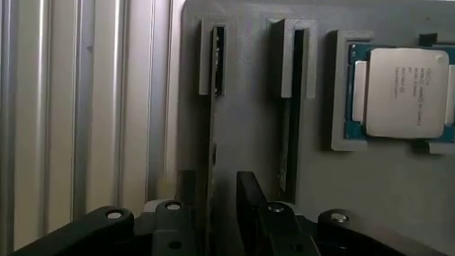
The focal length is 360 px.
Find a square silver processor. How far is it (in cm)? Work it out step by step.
Location: (407, 78)
Edges: (404, 137), (410, 48)
Apparent span = √((410 − 404)² + (137 − 48)²) = 89 px
Real span ≈ 4.2 cm
Distance from the camera = focal length × real span ÷ apparent span = 360 × 4.2 ÷ 89 = 17.0 cm
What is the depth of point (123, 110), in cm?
19.0
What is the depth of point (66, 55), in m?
0.189
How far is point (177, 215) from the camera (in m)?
0.105
